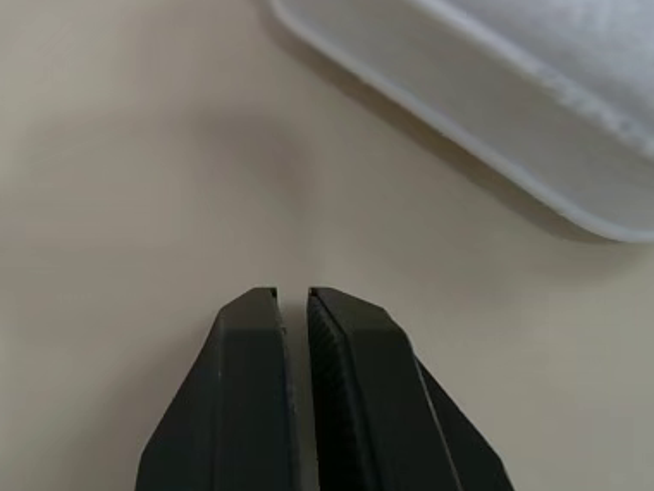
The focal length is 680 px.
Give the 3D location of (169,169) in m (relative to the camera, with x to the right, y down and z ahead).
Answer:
(-0.026, -0.013, 0.112)

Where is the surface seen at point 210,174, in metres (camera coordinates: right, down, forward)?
(-0.019, -0.012, 0.112)

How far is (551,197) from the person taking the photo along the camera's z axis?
4.09 inches

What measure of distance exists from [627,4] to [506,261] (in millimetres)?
41

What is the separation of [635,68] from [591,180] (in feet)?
0.06

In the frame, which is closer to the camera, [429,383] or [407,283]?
[429,383]

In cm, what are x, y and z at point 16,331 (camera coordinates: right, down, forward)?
(-4.7, 1.3, 9.8)

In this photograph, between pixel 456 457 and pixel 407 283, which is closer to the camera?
pixel 456 457

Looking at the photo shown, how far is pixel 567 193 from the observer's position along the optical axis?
10.3 cm

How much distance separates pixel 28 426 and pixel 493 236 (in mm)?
77

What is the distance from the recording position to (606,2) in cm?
8.6

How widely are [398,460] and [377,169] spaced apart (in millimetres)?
61

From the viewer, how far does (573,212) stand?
10.3 cm

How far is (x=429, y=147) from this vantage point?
0.387ft

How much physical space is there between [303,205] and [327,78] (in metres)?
0.03

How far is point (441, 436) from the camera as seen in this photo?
6.8cm

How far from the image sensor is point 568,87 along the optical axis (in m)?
0.09

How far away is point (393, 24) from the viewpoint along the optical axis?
9.9 cm

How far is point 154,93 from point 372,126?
38 millimetres

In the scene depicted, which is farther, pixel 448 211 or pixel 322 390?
pixel 448 211

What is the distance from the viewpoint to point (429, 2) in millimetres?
91
